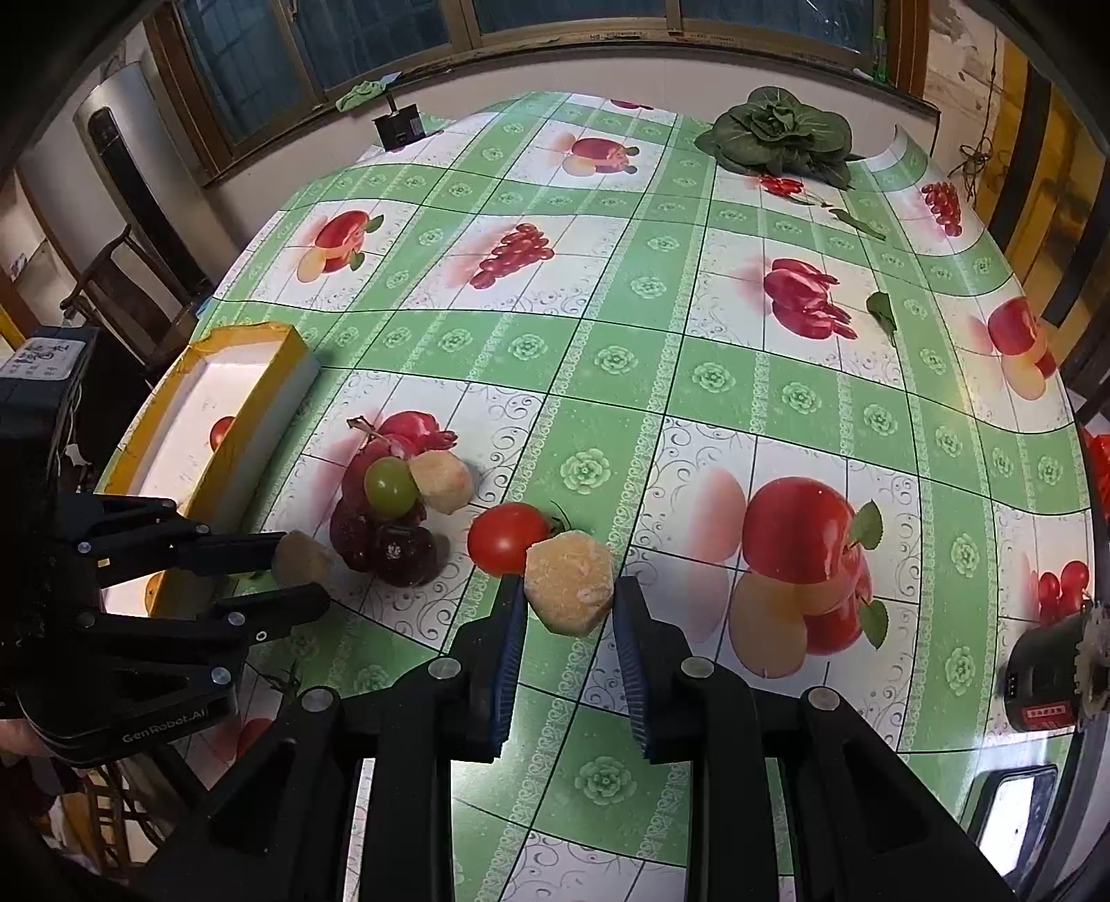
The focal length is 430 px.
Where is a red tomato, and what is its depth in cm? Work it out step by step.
Pixel: (499, 540)
Edges: (482, 569), (528, 504)
Apparent size = sqrt((528 - 482)**2 + (569 - 504)**2) = 80 px
True size ~ 3.0 cm
Distance from the camera = focal length * true size / apparent size = 430 * 3.0 / 80 = 16.1 cm
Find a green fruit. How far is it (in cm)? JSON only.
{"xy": [387, 483], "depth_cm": 18.2}
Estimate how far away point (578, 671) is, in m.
0.153
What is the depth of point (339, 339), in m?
0.276
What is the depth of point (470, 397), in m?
0.224
